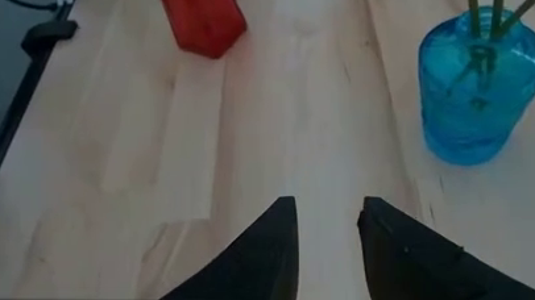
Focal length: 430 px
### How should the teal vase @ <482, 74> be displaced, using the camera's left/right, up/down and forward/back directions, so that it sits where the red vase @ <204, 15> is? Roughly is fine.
0.18 meters to the left; 0.07 meters up; 0.14 meters forward

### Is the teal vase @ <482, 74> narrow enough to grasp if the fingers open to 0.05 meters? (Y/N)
N

